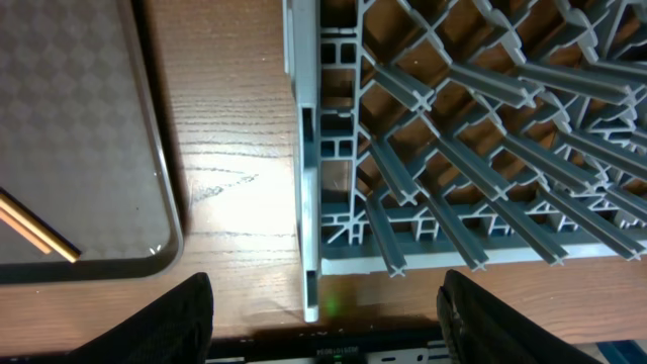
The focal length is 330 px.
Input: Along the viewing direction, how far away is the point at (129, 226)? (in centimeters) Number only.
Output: 28.0
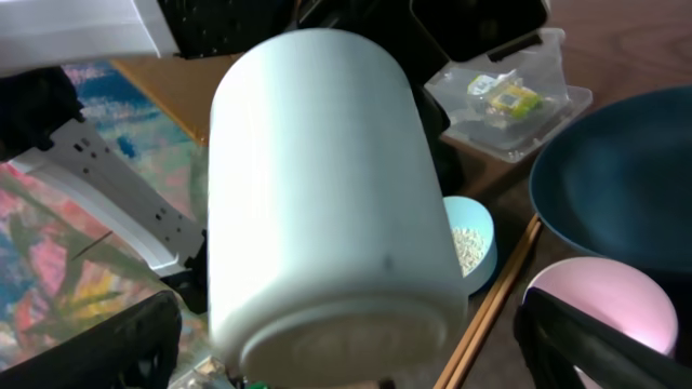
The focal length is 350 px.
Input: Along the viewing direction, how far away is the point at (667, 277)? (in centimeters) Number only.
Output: 25.1
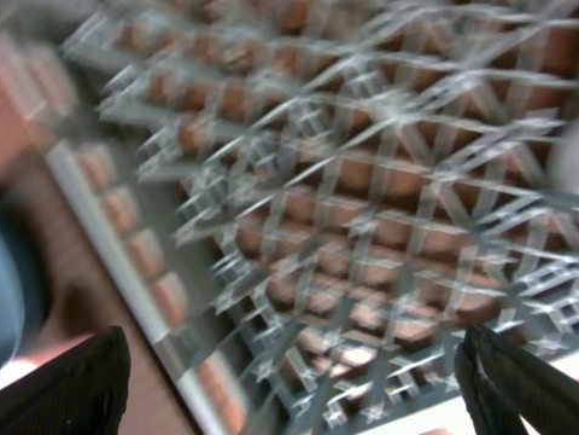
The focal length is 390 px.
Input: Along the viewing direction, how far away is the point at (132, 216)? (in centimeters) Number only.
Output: 30.2
